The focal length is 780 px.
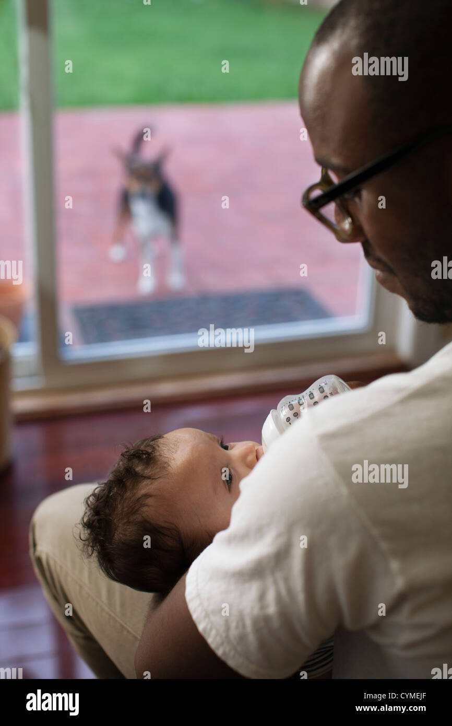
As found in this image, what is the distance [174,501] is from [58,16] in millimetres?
1605

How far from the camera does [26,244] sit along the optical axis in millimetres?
2344

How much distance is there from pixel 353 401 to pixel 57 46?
5.87 feet

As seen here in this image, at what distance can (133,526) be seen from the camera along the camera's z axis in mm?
999

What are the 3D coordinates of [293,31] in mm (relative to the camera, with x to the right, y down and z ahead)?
(204, -999, 2355)

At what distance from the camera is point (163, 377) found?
2611mm

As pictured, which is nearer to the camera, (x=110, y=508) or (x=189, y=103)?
(x=110, y=508)

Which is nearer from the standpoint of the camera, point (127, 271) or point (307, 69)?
point (307, 69)

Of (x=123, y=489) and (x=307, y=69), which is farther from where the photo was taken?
(x=123, y=489)

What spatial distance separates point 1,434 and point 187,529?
1287mm

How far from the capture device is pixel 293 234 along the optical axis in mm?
2641

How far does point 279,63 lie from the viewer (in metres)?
2.40

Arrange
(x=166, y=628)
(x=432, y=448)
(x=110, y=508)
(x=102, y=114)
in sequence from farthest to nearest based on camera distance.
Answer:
(x=102, y=114), (x=110, y=508), (x=166, y=628), (x=432, y=448)

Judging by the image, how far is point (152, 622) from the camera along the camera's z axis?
0.89 meters

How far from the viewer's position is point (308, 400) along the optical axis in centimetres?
98

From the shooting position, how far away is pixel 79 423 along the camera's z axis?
2445 mm

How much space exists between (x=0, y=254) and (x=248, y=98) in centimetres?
90

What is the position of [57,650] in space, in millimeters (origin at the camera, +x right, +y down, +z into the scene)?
(-367, 625, 1700)

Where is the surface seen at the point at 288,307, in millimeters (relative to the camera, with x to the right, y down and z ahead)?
(217, -191, 2717)

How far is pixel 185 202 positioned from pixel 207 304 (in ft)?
1.17

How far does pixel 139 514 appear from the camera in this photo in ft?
3.28

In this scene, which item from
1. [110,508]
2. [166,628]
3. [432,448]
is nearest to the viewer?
[432,448]

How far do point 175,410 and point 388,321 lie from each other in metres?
0.85
